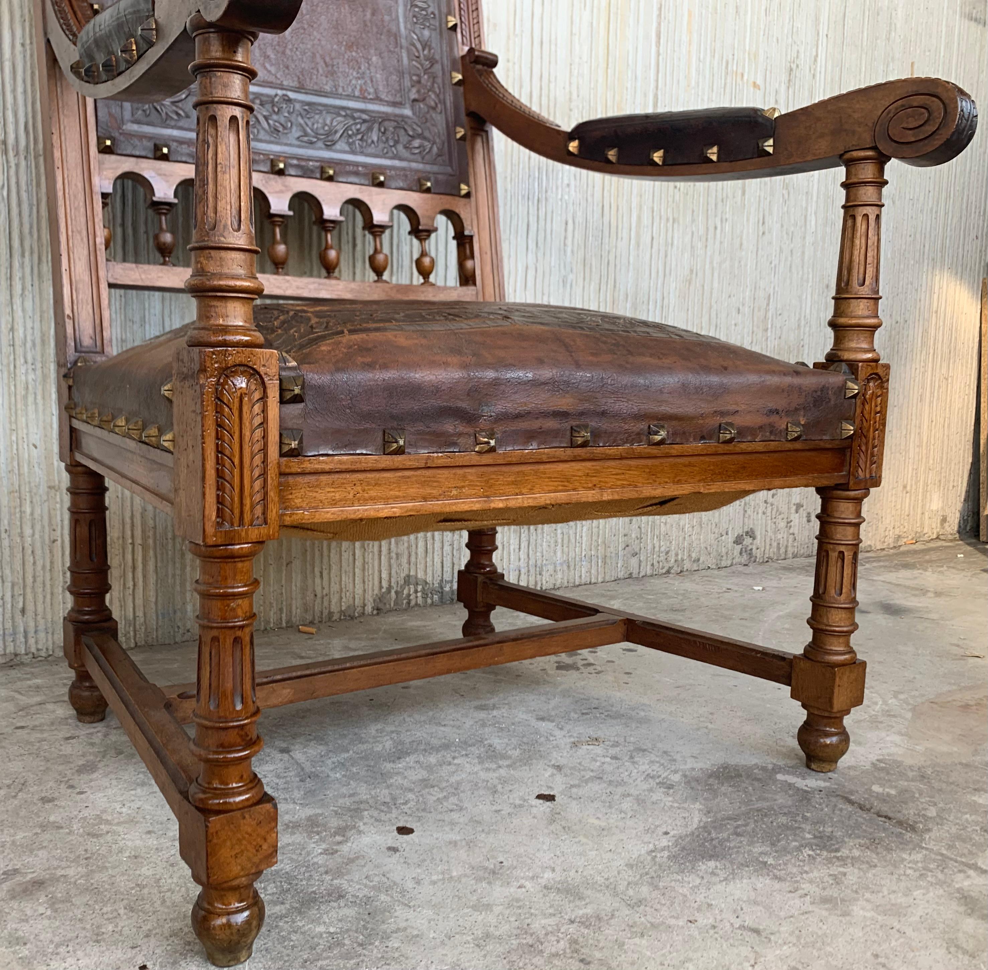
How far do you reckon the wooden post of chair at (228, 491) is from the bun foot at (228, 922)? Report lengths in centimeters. About 32 centimeters
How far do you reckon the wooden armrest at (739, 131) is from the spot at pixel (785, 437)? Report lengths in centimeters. About 30 centimeters
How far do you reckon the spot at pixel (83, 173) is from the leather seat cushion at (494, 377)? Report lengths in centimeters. About 57 centimeters
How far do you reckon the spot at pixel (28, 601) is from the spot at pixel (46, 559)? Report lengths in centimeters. About 6 centimeters
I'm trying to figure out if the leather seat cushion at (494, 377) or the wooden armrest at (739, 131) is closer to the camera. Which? The leather seat cushion
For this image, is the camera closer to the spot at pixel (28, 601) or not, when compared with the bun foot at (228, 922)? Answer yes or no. No
